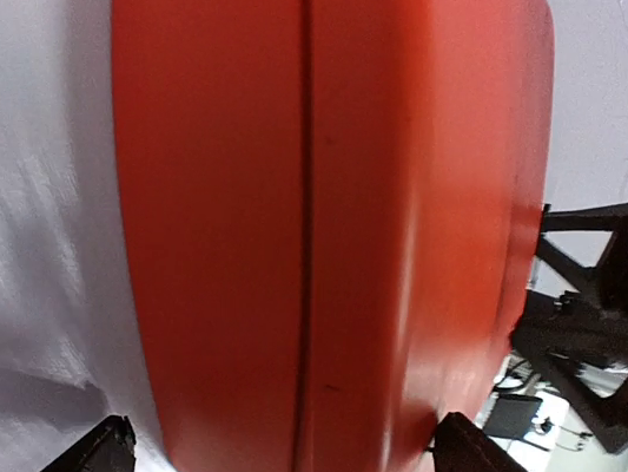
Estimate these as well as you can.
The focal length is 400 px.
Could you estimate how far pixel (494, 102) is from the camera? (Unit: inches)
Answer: 3 in
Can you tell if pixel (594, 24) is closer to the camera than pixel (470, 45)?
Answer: No
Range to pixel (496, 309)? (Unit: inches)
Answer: 5 in
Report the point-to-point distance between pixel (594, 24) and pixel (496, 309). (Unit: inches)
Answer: 18 in
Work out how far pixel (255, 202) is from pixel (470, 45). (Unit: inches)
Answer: 2 in
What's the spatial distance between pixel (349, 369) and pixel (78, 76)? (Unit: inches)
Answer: 3 in
